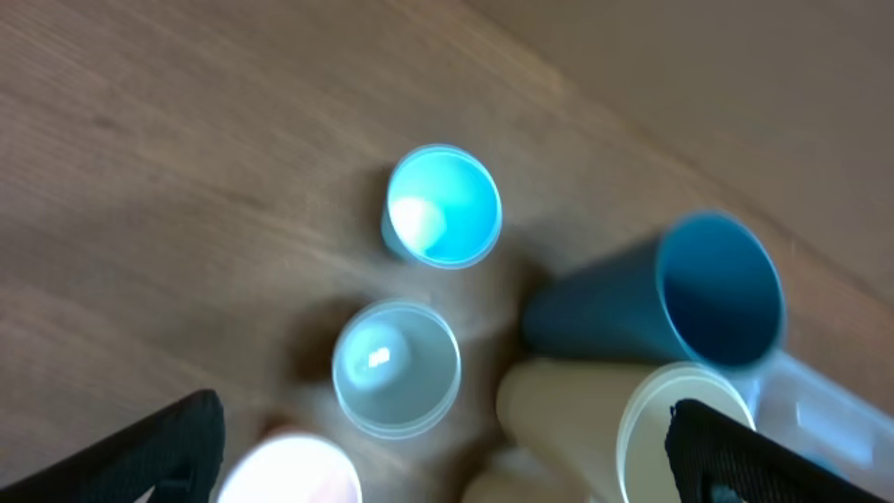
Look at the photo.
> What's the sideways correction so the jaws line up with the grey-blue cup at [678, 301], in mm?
right by 161 mm
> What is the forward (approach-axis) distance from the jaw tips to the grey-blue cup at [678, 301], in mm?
approx. 199 mm
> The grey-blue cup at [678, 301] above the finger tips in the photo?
yes
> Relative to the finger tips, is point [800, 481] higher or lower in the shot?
lower
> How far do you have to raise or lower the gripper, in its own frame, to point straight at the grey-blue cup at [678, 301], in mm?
down by 97 mm
